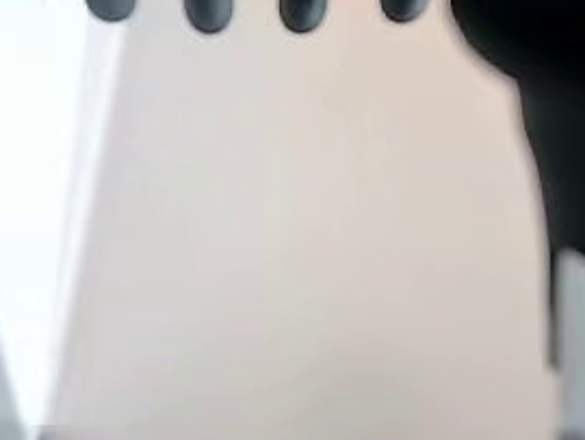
I wonder if point (9, 193) is further away from the camera than point (553, 180).
Answer: Yes.
distance from camera to point (18, 196), in cm?
Answer: 16.1
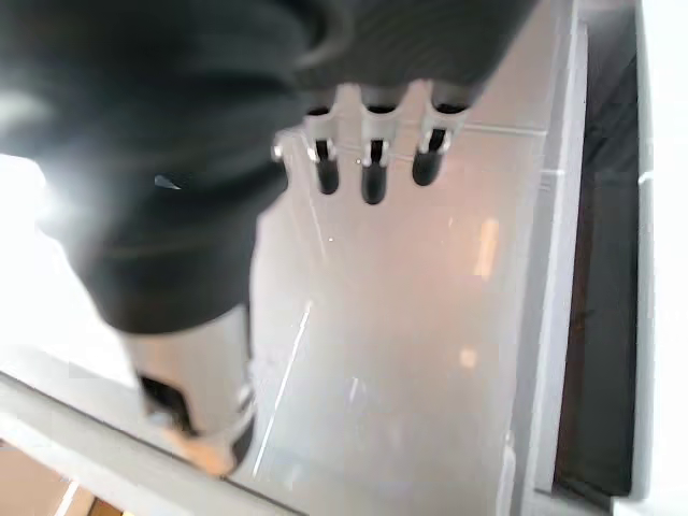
I wonder if point (463, 105) is further away from the camera than point (169, 402).
Answer: Yes.
distance from camera to point (190, 224), in cm?
Answer: 5.4
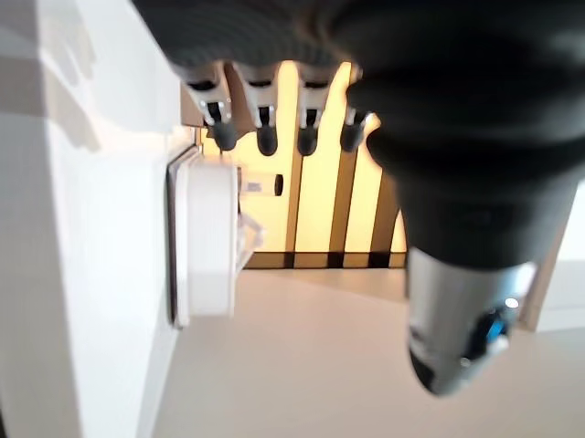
I wonder if point (30, 345) is further away from the camera than point (112, 317).
Answer: No.
distance from camera to point (4, 202), in cm?
Answer: 10.0
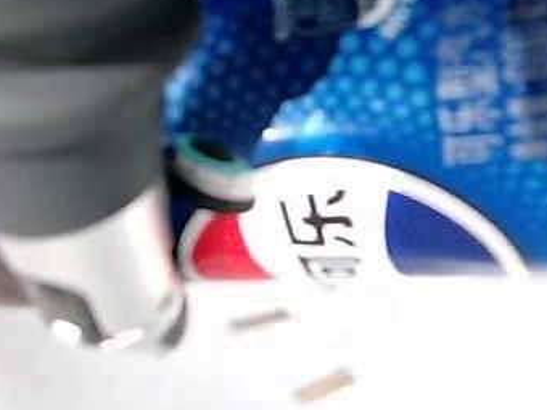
distance from camera to point (514, 89), in cm?
Answer: 7.3
